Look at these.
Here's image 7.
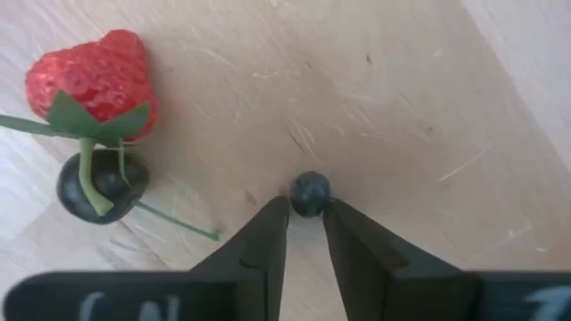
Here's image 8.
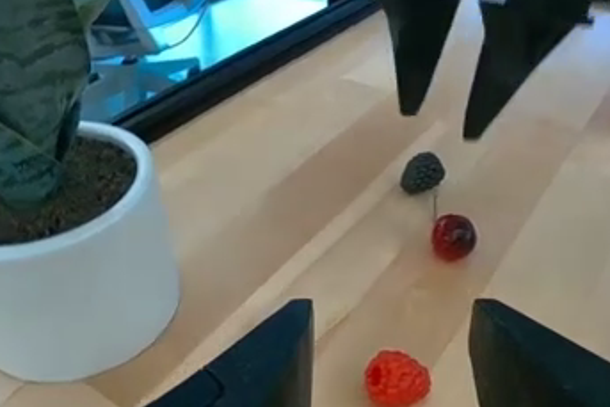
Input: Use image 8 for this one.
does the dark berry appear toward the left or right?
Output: Right.
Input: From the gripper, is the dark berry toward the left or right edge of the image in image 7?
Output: Left.
